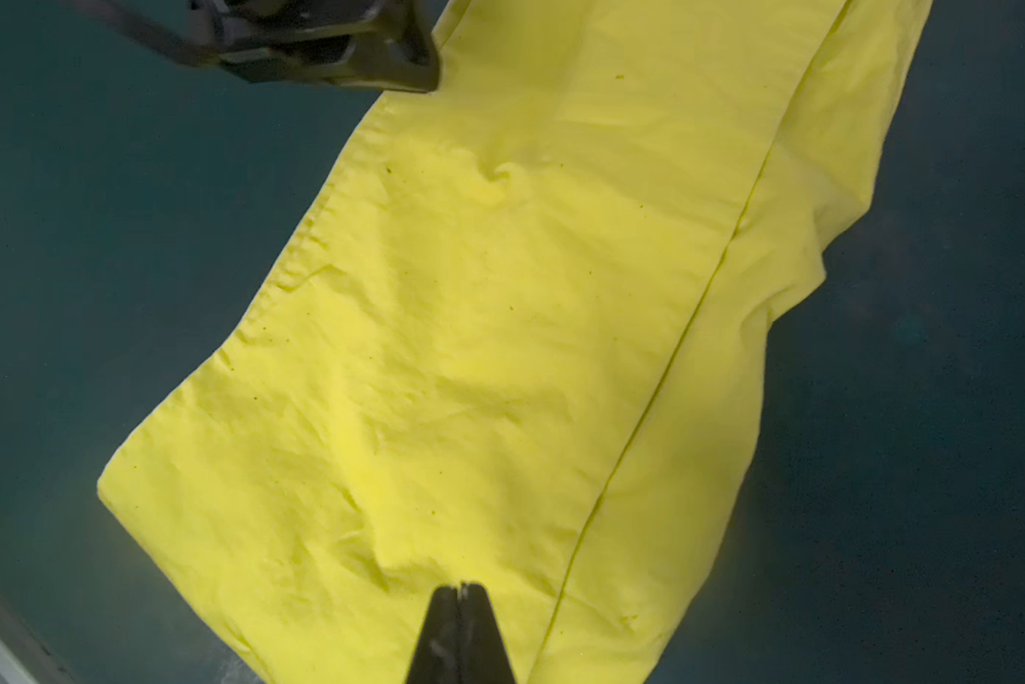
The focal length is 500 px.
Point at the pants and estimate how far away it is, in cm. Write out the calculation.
Location: (494, 331)
Edge pixels: (356, 129), (759, 417)
Size in pixels = √((759 - 356)² + (417 - 129)²) = 495 px
Actual size ≈ 23.2 cm
Distance = focal length × actual size / size in pixels = 500 × 23.2 / 495 = 23.4 cm
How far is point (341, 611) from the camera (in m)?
0.200
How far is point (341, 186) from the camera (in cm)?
26.5
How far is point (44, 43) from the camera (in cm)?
41.1
